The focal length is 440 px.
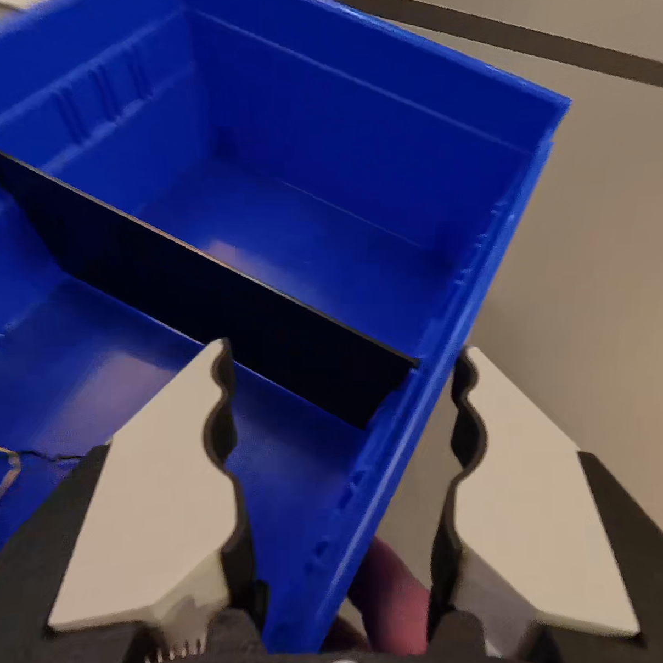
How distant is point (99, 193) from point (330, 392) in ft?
0.54

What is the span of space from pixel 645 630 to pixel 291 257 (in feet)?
0.79

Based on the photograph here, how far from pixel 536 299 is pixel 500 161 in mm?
93

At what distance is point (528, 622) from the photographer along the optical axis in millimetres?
56

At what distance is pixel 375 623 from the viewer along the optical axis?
0.498ft

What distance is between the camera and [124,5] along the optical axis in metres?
0.23

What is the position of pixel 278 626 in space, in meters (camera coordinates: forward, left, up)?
(0.120, 0.015, -0.087)

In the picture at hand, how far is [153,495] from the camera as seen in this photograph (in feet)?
0.25

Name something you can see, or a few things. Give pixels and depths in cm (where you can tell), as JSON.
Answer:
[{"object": "black divider", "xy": [216, 282], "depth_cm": 17.7}, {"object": "bin", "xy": [452, 309]}]

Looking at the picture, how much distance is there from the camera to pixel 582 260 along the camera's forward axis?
0.30 metres

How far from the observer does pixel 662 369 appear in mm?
257

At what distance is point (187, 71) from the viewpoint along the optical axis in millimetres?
275

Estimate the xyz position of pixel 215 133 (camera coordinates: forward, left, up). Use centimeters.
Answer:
(30.8, 7.4, 12.4)

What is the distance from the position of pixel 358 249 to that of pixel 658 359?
193 mm

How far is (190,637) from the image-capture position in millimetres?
63
